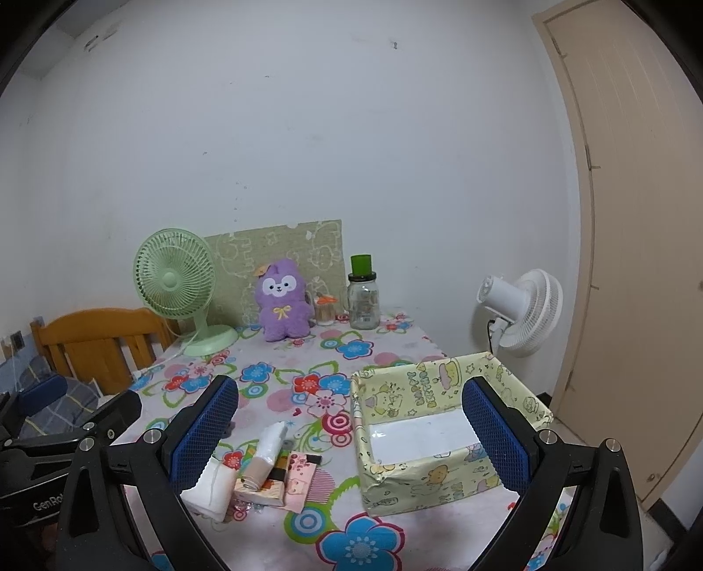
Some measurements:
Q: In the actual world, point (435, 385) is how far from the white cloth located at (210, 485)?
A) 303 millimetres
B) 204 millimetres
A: A)
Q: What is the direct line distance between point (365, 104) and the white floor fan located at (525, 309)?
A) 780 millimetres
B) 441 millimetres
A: A)
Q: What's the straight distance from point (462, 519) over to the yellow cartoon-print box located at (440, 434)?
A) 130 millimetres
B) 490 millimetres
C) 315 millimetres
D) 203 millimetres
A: A)
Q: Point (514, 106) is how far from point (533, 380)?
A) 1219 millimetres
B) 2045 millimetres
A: A)
